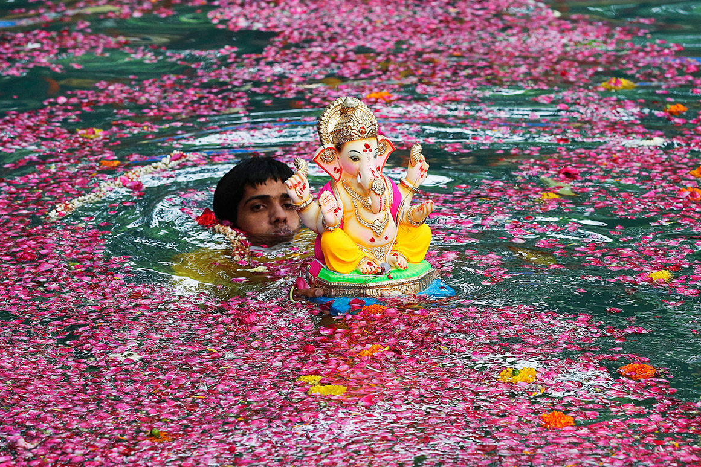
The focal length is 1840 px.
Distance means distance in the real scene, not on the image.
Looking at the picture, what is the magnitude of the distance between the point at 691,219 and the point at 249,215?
126 inches

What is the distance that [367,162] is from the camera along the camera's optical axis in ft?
33.7

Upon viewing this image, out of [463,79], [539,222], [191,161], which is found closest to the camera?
[539,222]

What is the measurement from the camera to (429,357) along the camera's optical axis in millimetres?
9656

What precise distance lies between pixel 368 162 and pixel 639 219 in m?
3.71

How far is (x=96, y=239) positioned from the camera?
1351 cm

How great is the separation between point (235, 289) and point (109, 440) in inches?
144

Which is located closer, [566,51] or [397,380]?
[397,380]

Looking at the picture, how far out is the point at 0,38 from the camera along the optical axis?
83.1ft

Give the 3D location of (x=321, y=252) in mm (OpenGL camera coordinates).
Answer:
(-166, -109, -10664)

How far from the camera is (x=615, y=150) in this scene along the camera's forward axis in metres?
16.5

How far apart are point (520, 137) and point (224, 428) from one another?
9.52 metres

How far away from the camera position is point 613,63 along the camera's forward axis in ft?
73.5

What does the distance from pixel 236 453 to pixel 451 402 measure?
1237 mm

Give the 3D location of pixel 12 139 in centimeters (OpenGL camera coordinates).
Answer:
(-333, 93, -1813)

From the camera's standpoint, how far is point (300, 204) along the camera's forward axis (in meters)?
10.1

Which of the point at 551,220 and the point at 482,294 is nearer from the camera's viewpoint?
the point at 482,294

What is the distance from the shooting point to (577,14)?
89.5 ft

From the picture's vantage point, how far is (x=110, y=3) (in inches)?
1119

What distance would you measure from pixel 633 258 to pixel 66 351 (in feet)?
13.1

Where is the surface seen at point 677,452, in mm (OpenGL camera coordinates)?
(1383, -926, -7785)

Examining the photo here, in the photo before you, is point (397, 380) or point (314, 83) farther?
point (314, 83)

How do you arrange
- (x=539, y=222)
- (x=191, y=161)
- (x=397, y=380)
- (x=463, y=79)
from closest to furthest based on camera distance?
(x=397, y=380), (x=539, y=222), (x=191, y=161), (x=463, y=79)
